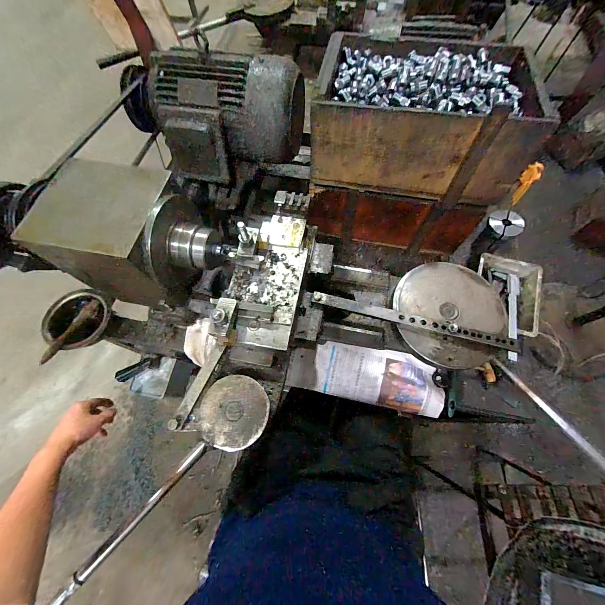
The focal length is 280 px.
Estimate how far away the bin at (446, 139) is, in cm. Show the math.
Endpoints: (310, 106), (557, 128)
Physical size ~ 44.9 cm
Apparent size = sqrt((557 - 310)**2 + (128 - 106)**2) = 248 px
Depth = focal length * physical size / apparent size = 280 * 44.9 / 248 = 50.7 cm
